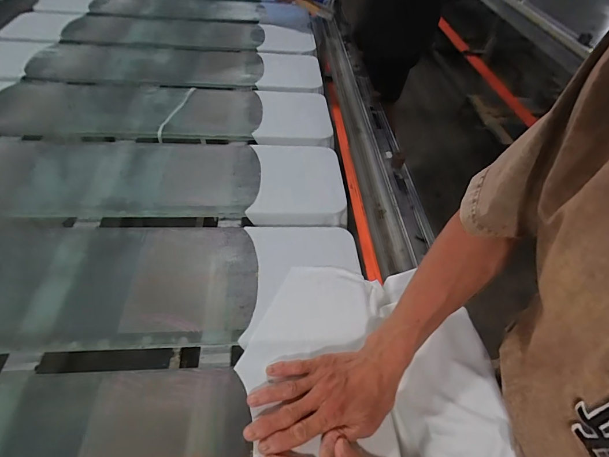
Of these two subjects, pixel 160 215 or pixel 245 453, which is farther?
pixel 160 215

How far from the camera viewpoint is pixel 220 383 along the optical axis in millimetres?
421

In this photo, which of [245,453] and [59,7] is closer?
[245,453]

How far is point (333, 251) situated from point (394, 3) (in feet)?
2.435

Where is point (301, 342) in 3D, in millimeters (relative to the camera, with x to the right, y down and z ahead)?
(-3, 147, 465)

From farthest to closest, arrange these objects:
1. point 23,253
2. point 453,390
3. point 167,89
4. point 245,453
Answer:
1. point 167,89
2. point 23,253
3. point 453,390
4. point 245,453

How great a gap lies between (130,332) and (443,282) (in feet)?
1.268

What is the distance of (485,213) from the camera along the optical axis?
0.349m

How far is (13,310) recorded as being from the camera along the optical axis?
459 mm

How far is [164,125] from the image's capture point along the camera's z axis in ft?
2.495

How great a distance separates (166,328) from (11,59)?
1040 mm

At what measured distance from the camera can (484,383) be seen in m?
0.399

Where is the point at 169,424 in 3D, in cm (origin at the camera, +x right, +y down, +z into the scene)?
(-14.8, 21.4, 39.2)

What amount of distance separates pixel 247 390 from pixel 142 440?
11.8cm

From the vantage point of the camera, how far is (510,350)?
36.5 centimetres

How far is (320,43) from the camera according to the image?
1.268 meters

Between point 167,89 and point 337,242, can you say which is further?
point 167,89

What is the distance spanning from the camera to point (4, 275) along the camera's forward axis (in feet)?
1.609

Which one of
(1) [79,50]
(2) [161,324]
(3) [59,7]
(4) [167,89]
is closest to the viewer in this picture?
(2) [161,324]

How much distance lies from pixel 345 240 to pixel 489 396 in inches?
11.20

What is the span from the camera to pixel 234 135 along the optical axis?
2.556 feet

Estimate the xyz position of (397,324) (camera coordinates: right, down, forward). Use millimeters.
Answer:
(107, 109, 409)
